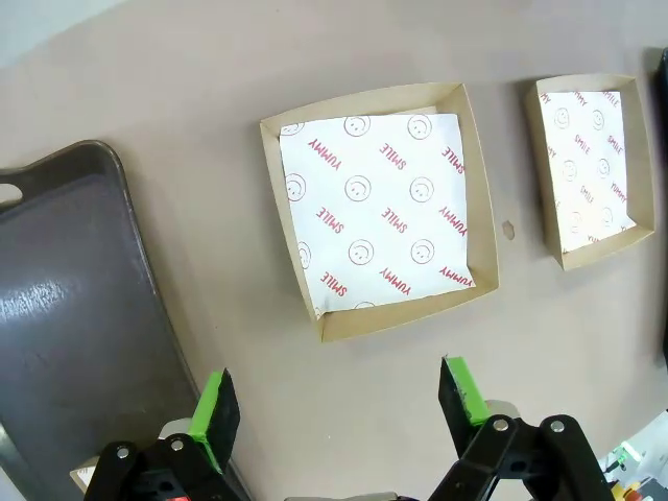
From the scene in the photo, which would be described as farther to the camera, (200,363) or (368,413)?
(368,413)

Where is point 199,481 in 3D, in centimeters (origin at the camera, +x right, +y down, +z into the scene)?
(-3.2, 5.4, 7.5)

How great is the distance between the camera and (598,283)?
0.964 ft

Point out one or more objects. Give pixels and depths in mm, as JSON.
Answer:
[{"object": "table", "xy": [158, 104], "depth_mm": 222}]

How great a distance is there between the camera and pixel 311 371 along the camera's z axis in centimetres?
27.4

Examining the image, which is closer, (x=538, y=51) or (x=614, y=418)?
(x=538, y=51)

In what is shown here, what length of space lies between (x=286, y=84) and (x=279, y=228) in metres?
0.096

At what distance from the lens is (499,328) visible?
0.943 feet

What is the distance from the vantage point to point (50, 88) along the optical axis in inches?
8.10

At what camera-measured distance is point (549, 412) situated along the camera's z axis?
32.0 centimetres

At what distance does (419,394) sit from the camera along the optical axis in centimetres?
29.0

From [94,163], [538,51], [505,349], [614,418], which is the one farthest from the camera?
[614,418]

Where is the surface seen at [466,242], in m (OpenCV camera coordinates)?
(0.096, -0.009, 0.264)

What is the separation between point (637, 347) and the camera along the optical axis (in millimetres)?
323

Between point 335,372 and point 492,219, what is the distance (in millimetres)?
158

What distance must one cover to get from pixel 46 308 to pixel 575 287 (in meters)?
0.447

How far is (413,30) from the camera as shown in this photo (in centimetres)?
23.1

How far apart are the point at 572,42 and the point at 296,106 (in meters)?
0.248
